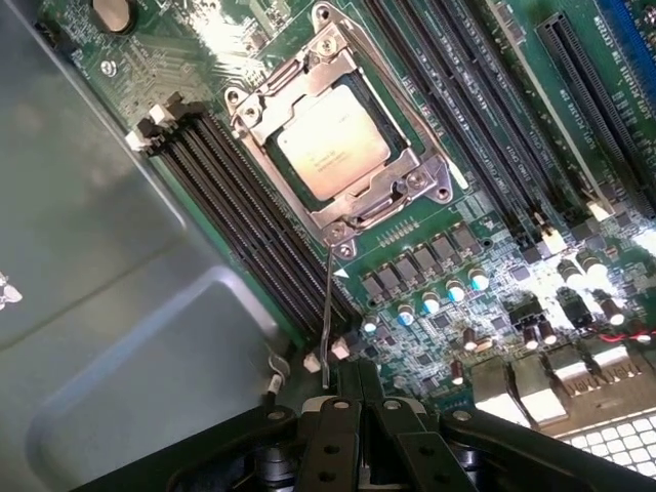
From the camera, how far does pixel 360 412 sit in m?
0.104

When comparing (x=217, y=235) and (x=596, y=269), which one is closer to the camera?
(x=596, y=269)

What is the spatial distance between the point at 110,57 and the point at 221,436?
0.200 meters

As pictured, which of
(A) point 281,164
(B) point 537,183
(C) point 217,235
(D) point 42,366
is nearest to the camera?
(D) point 42,366

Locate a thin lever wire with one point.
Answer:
[328,319]

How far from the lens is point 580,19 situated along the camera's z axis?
0.495ft

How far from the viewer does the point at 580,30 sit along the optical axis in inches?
5.98

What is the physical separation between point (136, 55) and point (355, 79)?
0.369 ft

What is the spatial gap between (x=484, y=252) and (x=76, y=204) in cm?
18.6

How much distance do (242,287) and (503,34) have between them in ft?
0.581

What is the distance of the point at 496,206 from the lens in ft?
0.595

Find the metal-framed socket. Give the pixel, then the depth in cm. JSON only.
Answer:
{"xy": [420, 165], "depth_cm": 17.9}

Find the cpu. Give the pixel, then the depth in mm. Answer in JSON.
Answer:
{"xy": [333, 144], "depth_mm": 184}

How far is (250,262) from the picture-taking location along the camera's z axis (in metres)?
0.224

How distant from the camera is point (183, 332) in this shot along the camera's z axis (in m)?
0.187

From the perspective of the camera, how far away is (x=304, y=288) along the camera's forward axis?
8.70 inches

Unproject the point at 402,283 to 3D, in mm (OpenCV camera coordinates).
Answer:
(39, 17, 208)

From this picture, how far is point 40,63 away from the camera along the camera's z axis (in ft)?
0.642

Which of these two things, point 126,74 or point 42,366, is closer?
point 42,366

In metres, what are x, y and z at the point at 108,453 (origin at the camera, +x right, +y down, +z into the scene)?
(-0.073, 0.068, 0.133)

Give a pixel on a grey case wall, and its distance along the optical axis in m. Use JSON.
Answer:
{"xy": [93, 257], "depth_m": 0.167}
